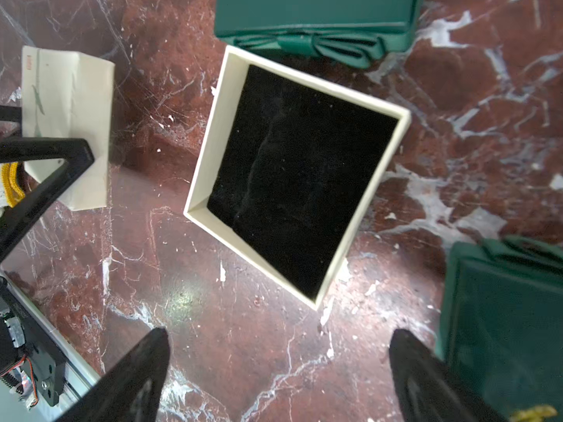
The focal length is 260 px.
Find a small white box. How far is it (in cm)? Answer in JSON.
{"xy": [237, 59], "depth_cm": 12.4}
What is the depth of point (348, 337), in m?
0.145
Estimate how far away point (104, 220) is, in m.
0.241
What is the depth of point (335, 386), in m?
0.152
